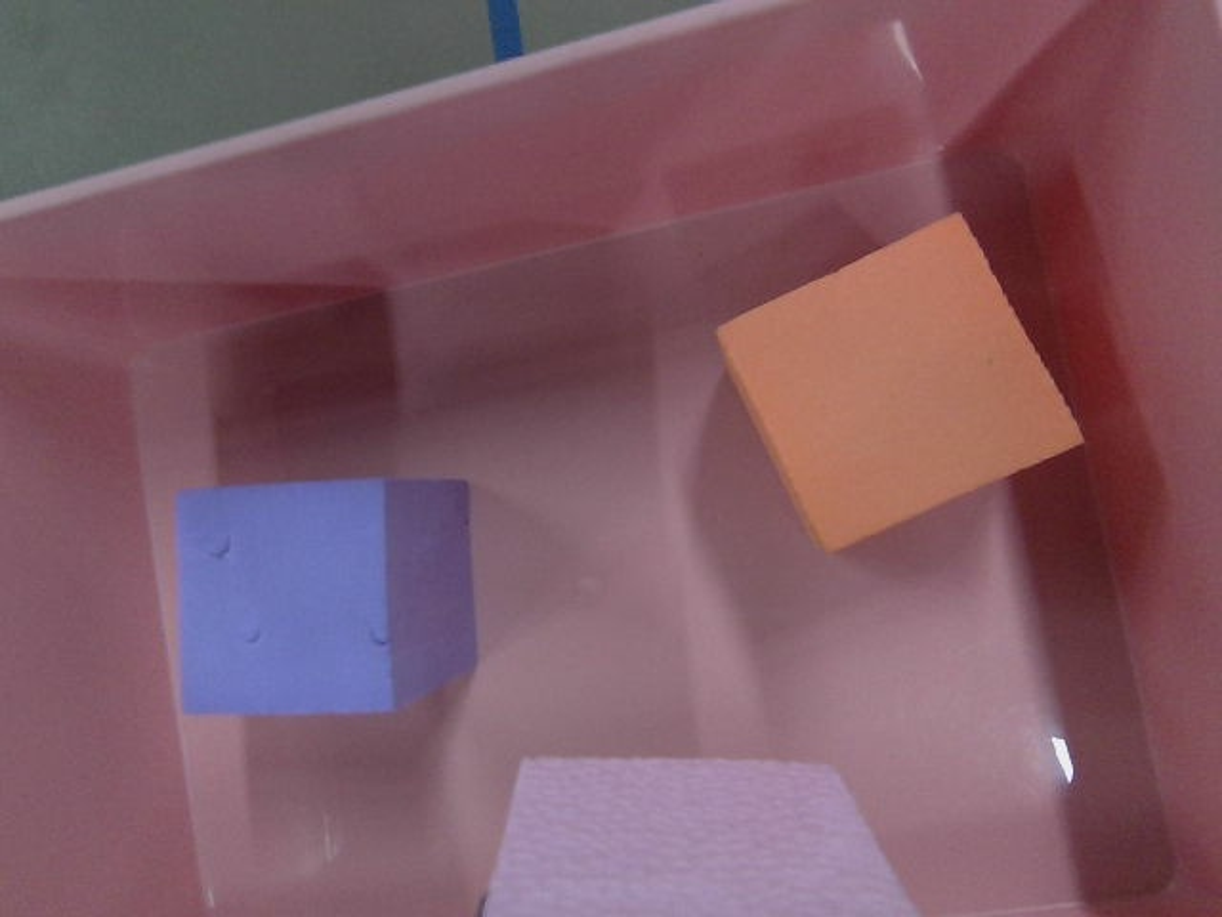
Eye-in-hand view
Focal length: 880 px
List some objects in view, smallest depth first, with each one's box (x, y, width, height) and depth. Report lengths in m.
orange block: [718, 214, 365, 336]; 0.206 m
blue block: [178, 480, 299, 234]; 0.227 m
pink plastic bin: [0, 0, 1222, 917]; 0.288 m

